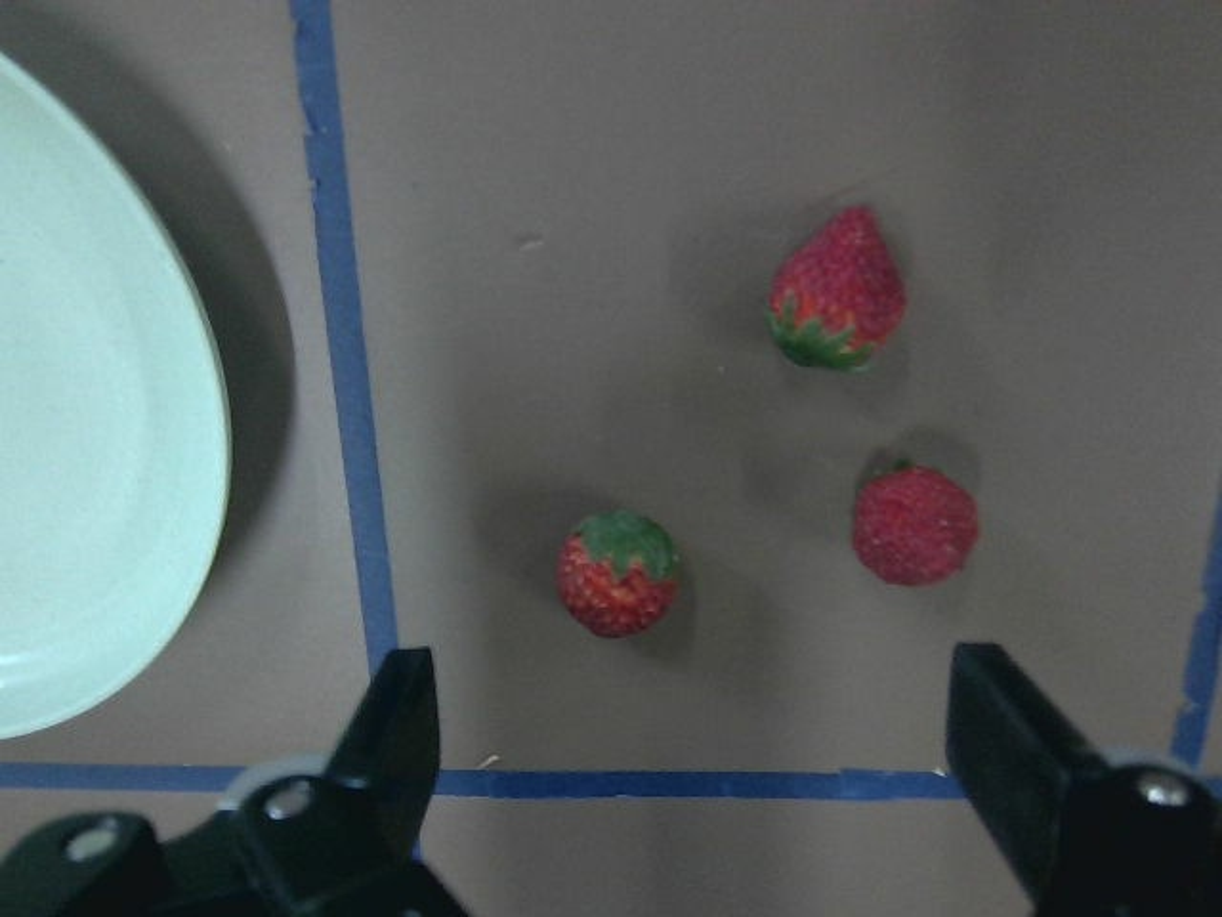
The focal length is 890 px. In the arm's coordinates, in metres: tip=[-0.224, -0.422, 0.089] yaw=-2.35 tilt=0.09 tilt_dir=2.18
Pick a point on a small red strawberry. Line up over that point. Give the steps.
Small red strawberry: pixel (837, 297)
Spot straight below the gripper: (680, 499)
Error right in the image ≈ 0.035 m
Error up in the image ≈ 0.058 m
Image right, in the arm's axes = (cos(yaw), sin(yaw)) = (cos(-2.35), sin(-2.35)) = (-0.703, -0.711)
Image up, in the arm's axes = (-sin(yaw), cos(yaw)) = (0.711, -0.703)
Move = error right · image right + error up · image up = 0.035 · (-0.703, -0.711) + 0.058 · (0.711, -0.703) = (0.017, -0.066) m
Goal = tip + move = (-0.224, -0.422) + (0.017, -0.066) = (-0.207, -0.488) m
Length of the move = √(0.017² + (-0.066)²) = 0.068 m
Lined up before the move (within 0.02 m)? 0.068 ≥ 0.02, so no
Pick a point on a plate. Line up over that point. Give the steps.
Plate: pixel (111, 383)
Spot straight below the gripper: (680, 499)
Error right in the image ≈ -0.147 m
Error up in the image ≈ 0.036 m
Image right, in the arm's axes = (cos(yaw), sin(yaw)) = (cos(-2.35), sin(-2.35)) = (-0.703, -0.711)
Image up, in the arm's axes = (-sin(yaw), cos(yaw)) = (0.711, -0.703)
Move = error right · image right + error up · image up = -0.147 · (-0.703, -0.711) + 0.036 · (0.711, -0.703) = (0.129, 0.079) m
Goal = tip + move = (-0.224, -0.422) + (0.129, 0.079) = (-0.095, -0.343) m
Length of the move = √(0.129² + 0.079²) = 0.151 m
Lined up before the move (within 0.02 m)? 0.151 ≥ 0.02, so no
